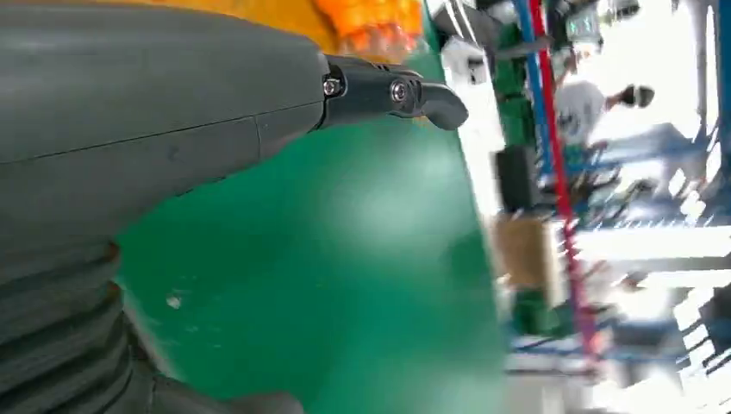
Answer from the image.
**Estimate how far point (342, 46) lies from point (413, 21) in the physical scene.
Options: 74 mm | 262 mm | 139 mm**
139 mm

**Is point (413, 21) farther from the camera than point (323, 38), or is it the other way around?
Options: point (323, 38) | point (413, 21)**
point (413, 21)

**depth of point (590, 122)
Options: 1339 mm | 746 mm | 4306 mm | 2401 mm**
2401 mm

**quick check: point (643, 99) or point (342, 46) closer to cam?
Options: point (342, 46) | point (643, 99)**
point (342, 46)

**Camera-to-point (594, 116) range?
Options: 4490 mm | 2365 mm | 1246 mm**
2365 mm

